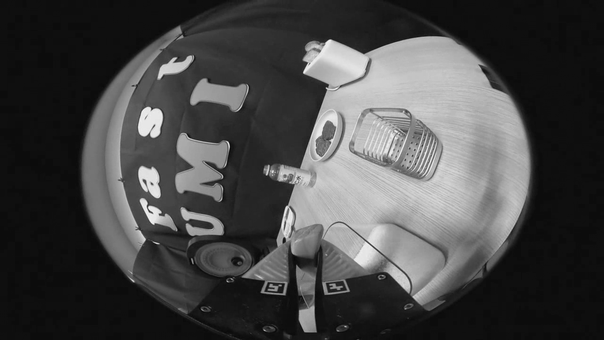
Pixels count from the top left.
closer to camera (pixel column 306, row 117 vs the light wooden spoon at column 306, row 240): the light wooden spoon at column 306, row 240
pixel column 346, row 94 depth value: 45.1 centimeters
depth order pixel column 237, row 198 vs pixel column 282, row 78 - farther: pixel column 237, row 198
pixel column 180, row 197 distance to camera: 64.2 centimeters
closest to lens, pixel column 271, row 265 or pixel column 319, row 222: pixel column 271, row 265
